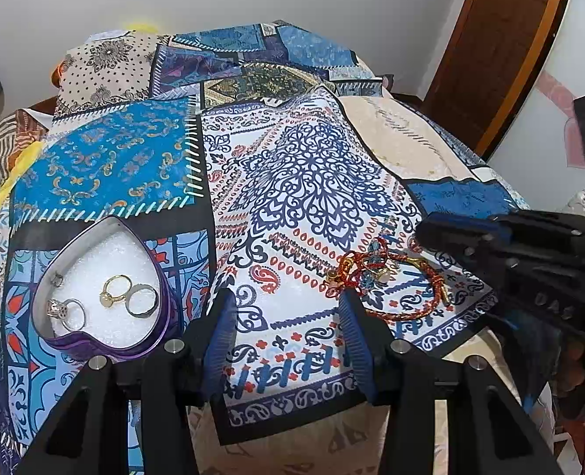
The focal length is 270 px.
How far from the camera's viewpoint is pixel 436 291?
0.15 metres

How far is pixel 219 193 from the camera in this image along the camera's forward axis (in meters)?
0.23

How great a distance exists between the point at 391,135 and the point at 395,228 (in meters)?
0.18

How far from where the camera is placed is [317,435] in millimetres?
89

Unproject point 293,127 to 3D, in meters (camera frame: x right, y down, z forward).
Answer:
(0.001, -0.105, 0.244)

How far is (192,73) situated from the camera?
49.9 cm

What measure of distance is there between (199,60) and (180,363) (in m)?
0.64

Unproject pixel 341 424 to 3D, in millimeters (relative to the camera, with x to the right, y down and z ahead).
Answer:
(21, 78, 92)

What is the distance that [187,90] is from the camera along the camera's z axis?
37.2 centimetres

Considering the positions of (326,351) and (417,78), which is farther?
(417,78)

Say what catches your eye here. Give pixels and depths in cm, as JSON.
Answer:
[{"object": "heart-shaped box", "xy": [69, 331], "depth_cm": 11.5}, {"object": "patterned cloth", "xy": [314, 173], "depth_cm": 19.3}]

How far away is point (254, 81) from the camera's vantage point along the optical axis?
39.6cm

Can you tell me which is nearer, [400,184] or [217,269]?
[217,269]

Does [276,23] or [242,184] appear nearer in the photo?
[242,184]

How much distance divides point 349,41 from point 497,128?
1065 millimetres

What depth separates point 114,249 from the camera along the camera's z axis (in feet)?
0.51

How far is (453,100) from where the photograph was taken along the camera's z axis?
1571 millimetres

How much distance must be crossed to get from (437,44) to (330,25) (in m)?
1.01
